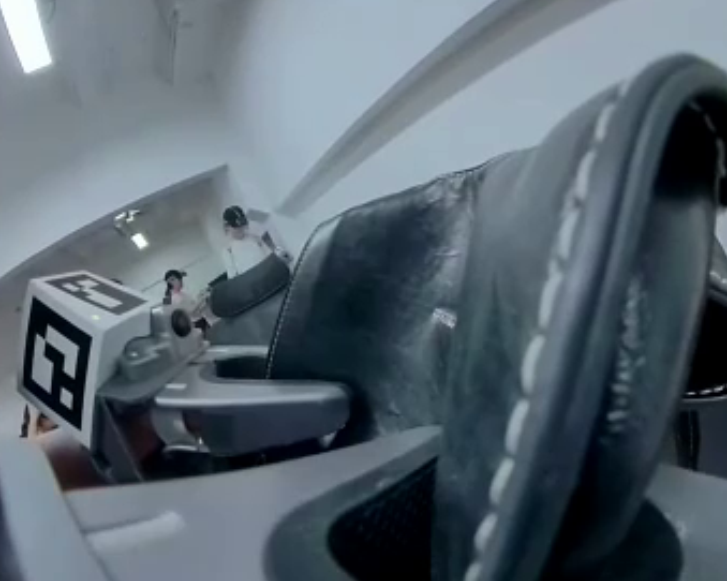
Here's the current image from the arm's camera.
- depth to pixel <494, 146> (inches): 45.2
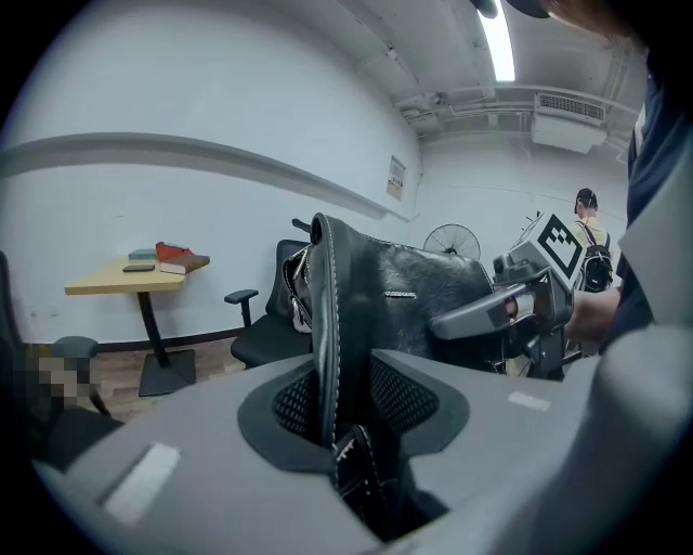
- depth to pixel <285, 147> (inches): 37.9
